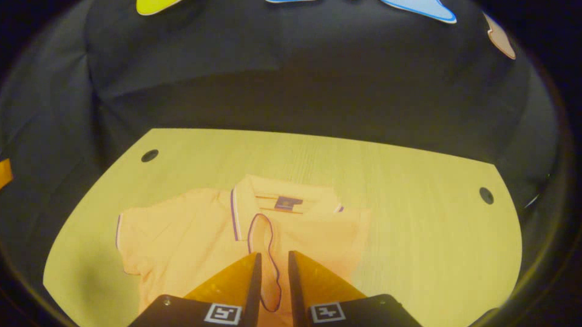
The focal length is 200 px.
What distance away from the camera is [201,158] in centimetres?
41.8

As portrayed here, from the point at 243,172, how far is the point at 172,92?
367mm

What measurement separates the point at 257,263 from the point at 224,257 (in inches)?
4.89

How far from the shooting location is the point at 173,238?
9.52 inches

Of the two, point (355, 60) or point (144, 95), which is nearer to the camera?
point (355, 60)

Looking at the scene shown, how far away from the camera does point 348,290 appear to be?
84mm

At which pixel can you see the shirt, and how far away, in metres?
(189,242), 0.239 metres

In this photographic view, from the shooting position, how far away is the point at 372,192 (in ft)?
1.073

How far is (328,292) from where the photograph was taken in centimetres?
8.3

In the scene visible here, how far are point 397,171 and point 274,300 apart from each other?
1.164ft

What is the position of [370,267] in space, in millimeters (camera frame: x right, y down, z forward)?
(112, 157, 213)

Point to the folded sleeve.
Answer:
[263,254]

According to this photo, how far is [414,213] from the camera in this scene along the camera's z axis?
0.281 m

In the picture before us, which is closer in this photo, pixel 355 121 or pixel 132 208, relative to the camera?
pixel 132 208

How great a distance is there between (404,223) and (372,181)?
111 mm

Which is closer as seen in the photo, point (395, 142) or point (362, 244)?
point (362, 244)

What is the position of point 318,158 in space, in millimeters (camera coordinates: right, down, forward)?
(58, -13, 411)

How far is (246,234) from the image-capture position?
0.242m

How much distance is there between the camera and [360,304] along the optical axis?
2.48 inches
